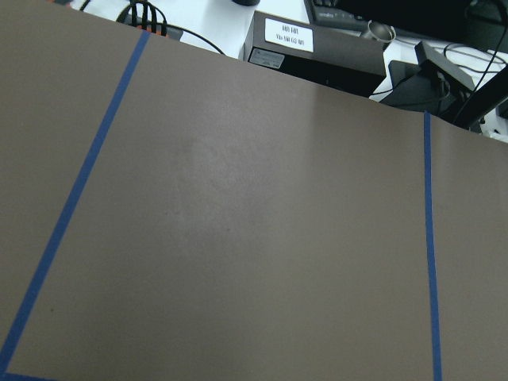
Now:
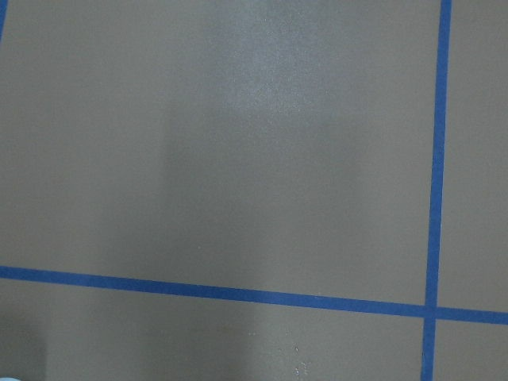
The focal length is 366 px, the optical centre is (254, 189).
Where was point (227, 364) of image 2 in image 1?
out of view
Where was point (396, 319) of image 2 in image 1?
out of view
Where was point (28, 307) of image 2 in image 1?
out of view
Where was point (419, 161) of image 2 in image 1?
[420, 288]
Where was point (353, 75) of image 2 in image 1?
[368, 214]
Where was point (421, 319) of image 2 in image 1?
out of view
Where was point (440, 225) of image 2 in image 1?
[439, 345]
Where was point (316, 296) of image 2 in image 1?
out of view
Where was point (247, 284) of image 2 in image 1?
out of view
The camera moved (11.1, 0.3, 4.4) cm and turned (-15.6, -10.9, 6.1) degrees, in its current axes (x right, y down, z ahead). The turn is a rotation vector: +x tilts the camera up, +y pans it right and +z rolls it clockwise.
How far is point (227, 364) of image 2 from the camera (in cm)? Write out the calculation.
Match in image 1: out of view, so can't triangulate
Estimated depth ≈ 29.8 cm
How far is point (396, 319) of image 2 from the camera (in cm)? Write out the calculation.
Match in image 1: out of view, so can't triangulate
Estimated depth ≈ 30.3 cm
